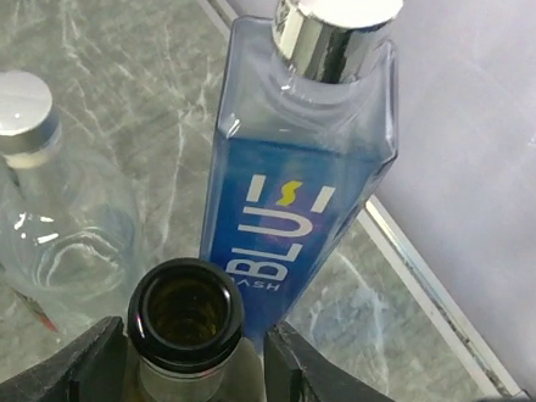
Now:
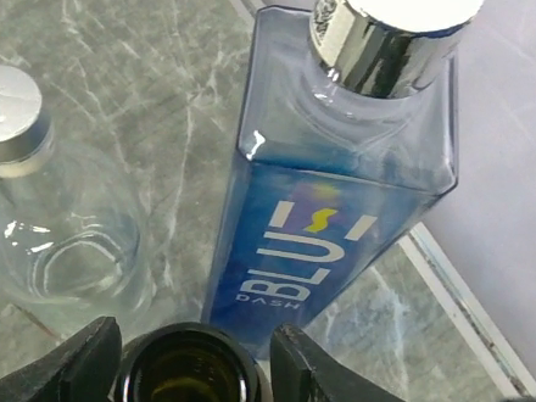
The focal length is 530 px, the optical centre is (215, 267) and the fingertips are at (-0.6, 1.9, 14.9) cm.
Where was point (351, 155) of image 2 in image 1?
[311, 134]
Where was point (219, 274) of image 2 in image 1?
[207, 257]
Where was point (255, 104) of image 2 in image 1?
[231, 92]
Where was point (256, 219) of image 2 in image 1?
[235, 195]
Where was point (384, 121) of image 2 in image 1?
[337, 104]
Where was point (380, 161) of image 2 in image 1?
[335, 137]
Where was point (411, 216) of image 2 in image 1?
[364, 188]
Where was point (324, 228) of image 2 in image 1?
[293, 201]
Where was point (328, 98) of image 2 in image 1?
[291, 88]
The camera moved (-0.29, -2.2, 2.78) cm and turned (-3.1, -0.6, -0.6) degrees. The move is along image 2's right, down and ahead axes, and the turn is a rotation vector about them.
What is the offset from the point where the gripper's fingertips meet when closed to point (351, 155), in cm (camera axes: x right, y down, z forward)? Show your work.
In image 1: (311, 134)
Lens distortion: small
Without the rotation = (311, 134) rotated by (3.1, 0.6, 0.6) degrees = (320, 104)
Parallax in y = 104 - 155 = -51 px
Pixels from centre = 104 - 267 = -163 px
Depth = (focal length × move down - pixels from centre × move ahead) / parallax = (530 × (-2.2) - (-163) × 2.78) / (-51) = (-1166 - (-453.14)) / (-51) = -712.86 / (-51) = 14.0 cm
Right of the camera = (x - centre x) × depth / focal length = (351 - 215) × 14.0 / 530 = 3.6 cm
Down from the camera = (y - centre y) × depth / focal length = (155 - 267) × 14.0 / 530 = -3.0 cm
Offset = (right, down, depth) - fingertips = (3.6, -3.0, 14.0) - (-0.6, 1.9, 14.9) = (4.2, -4.9, -0.9) cm
Would closing now pinch that exact spot? no
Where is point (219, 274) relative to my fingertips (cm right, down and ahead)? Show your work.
In image 1: (207, 257)
Lens distortion: small
Without the rotation = (207, 257) rotated by (3.1, 0.6, 0.6) degrees = (213, 228)
Parallax in y = 228 - 274 = -46 px
Pixels from centre = 228 - 267 = -39 px
Depth = (focal length × move down - pixels from centre × move ahead) / parallax = (530 × (-2.2) - (-39) × 2.78) / (-46) = (-1166 - (-108.42)) / (-46) = -1057.58 / (-46) = 23.0 cm
Right of the camera = (x - centre x) × depth / focal length = (219 - 215) × 23.0 / 530 = 0.2 cm
Down from the camera = (y - centre y) × depth / focal length = (274 - 267) × 23.0 / 530 = 0.3 cm
Offset = (right, down, depth) - fingertips = (0.2, 0.3, 23.0) - (-0.6, 1.9, 14.9) = (0.8, -1.6, 8.1) cm
Would closing now pinch that exact spot? no
